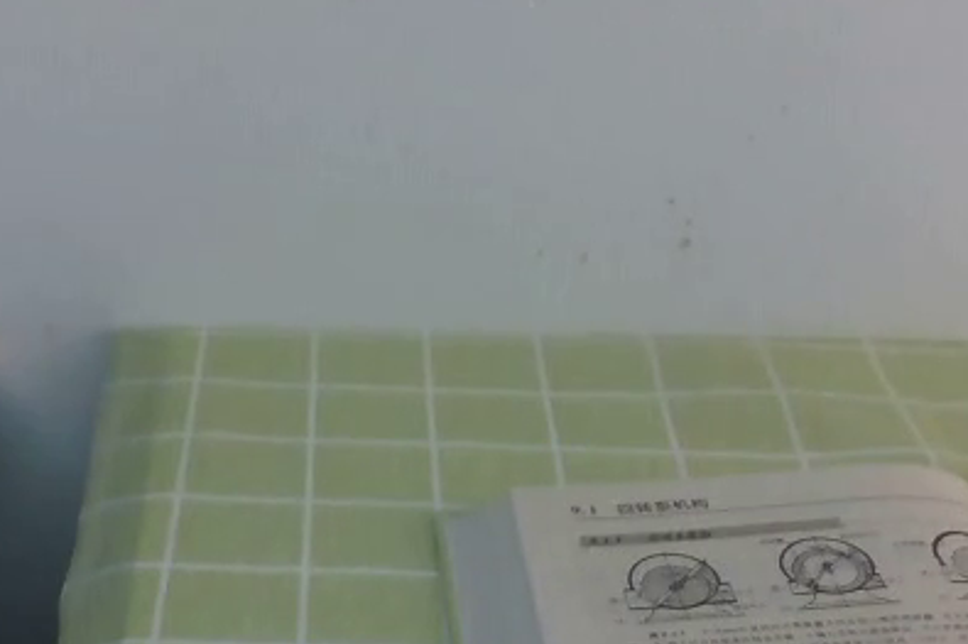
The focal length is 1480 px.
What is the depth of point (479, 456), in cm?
59.7
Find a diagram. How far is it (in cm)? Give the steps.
Position in the image: (667, 581)
Edges: (629, 589), (719, 577)
Apparent size = √((719 - 629)² + (589 - 577)²) = 91 px
True size ≈ 3.1 cm
Distance from the camera = focal length × true size / apparent size = 1480 × 3.1 / 91 = 50.4 cm
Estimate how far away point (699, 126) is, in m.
0.614
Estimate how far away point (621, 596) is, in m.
0.495
